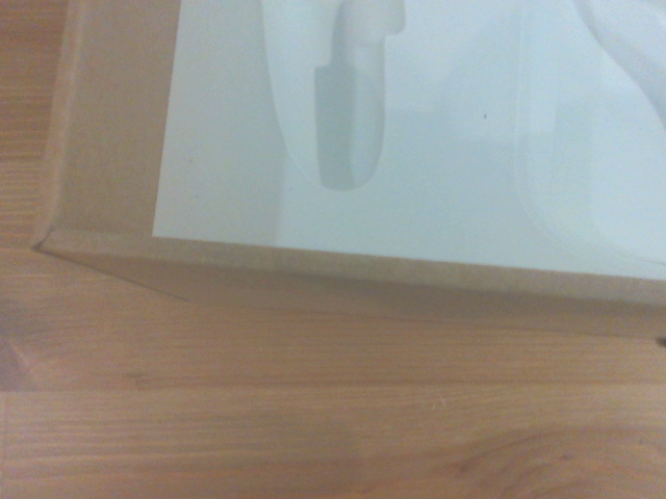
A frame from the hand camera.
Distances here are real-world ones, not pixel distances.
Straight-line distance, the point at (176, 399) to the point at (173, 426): 10 mm.
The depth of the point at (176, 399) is 240 mm.
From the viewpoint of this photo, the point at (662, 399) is 235 mm away.
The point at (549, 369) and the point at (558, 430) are 22 mm apart.
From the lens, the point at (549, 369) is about 237 mm away.
